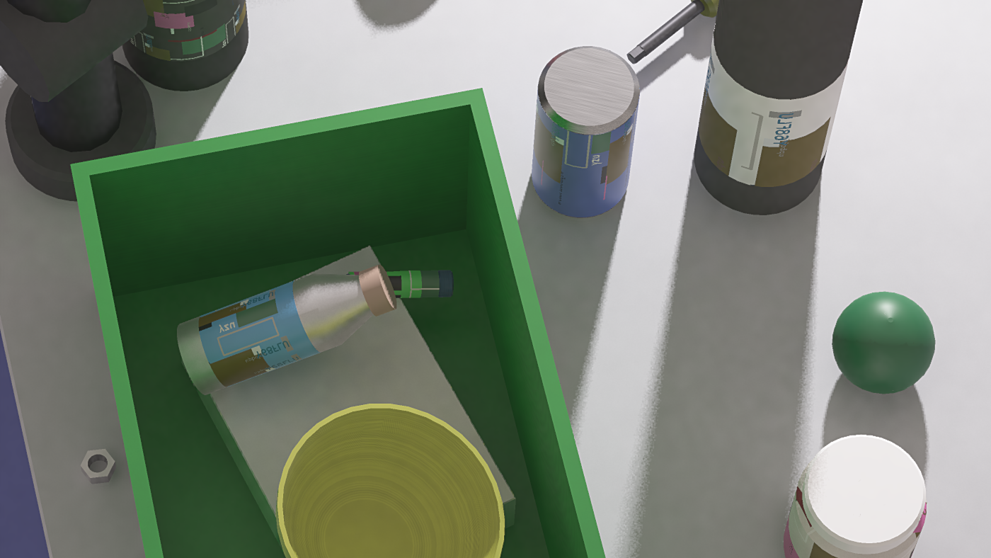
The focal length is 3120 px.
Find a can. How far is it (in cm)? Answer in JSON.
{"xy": [585, 131], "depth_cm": 199.4}
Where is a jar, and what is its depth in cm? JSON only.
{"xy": [857, 503], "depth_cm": 190.6}
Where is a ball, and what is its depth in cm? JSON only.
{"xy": [883, 342], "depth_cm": 199.4}
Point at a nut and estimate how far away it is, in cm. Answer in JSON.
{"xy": [95, 457], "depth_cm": 200.7}
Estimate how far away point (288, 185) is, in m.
1.982
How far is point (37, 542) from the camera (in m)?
2.686
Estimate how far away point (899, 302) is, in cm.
200.7
